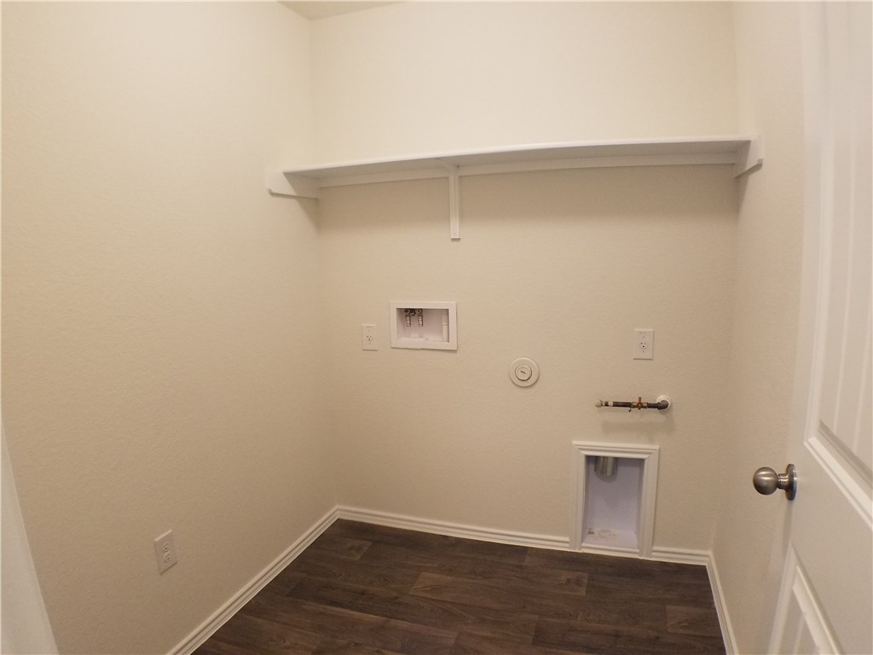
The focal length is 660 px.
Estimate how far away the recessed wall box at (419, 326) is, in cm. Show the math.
Opposite edges: (390, 326), (456, 326)
Real size ≈ 29.1 cm
Size in the image = 456 − 390 = 66 px
Depth = focal length × real size / size in the image = 660 × 29.1 / 66 = 291.0 cm
